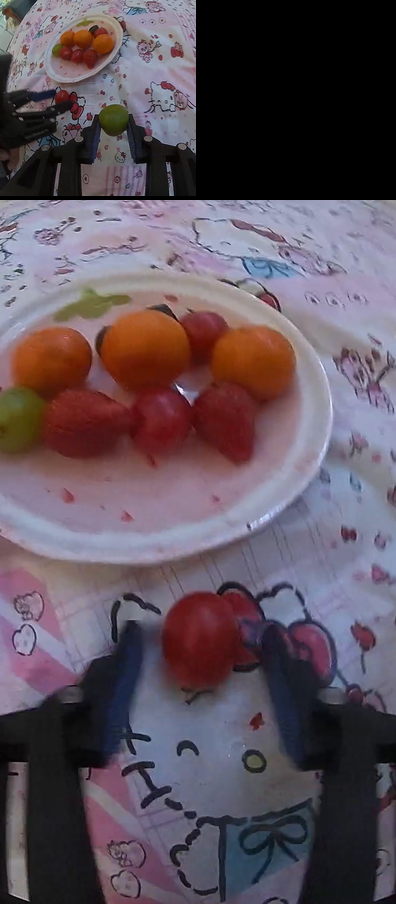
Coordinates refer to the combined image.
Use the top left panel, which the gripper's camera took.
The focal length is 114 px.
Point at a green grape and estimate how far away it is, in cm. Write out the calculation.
Position in the image: (114, 120)
Edges: (105, 106), (123, 132)
Size in pixels = √((123 − 105)² + (132 − 106)²) = 32 px
Actual size ≈ 3.1 cm
Distance = focal length × actual size ÷ size in pixels = 114 × 3.1 ÷ 32 = 11.0 cm
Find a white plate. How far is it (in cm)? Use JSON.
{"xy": [81, 77], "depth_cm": 20.3}
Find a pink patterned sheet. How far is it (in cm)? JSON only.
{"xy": [182, 58], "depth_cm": 17.2}
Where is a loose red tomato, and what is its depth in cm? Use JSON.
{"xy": [62, 96], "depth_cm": 20.0}
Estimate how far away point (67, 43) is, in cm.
24.4
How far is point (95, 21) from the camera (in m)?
0.259
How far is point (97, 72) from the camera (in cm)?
19.4
